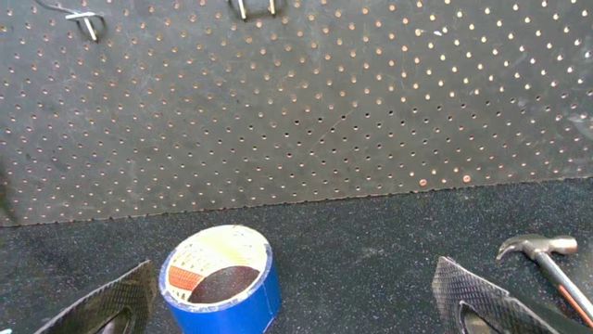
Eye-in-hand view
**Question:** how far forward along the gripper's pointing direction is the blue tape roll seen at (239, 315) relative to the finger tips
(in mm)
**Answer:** 67 mm

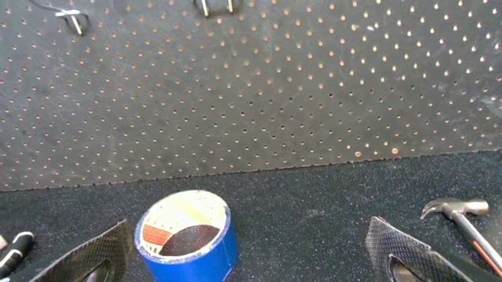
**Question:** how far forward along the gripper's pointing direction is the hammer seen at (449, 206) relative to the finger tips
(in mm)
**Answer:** 133 mm

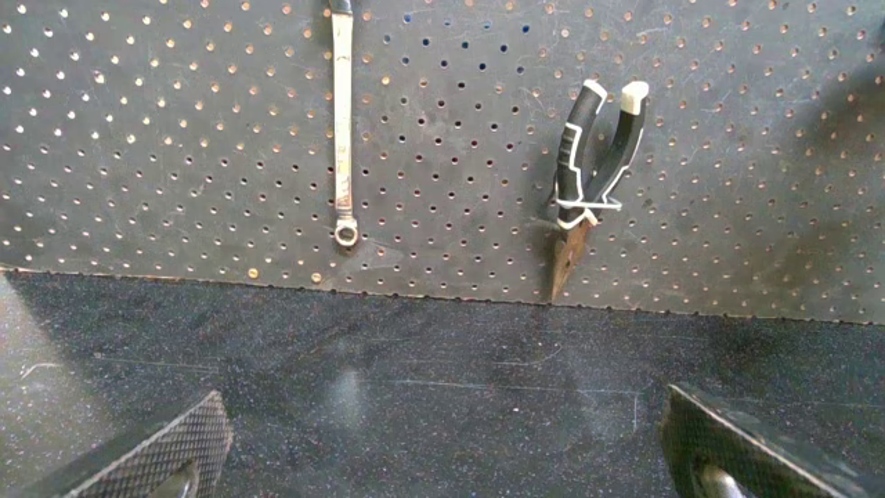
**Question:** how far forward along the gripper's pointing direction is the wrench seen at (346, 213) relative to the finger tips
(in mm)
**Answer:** 246 mm

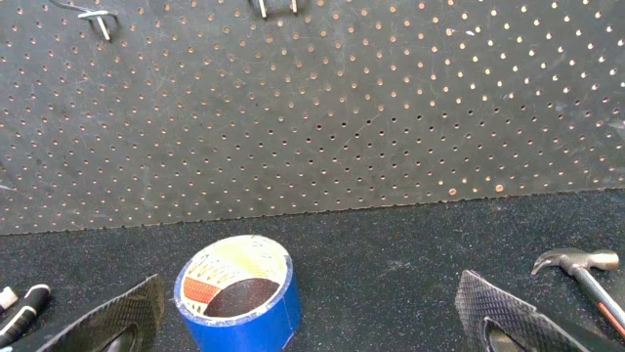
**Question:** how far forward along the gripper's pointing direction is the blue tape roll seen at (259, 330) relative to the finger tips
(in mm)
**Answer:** 68 mm

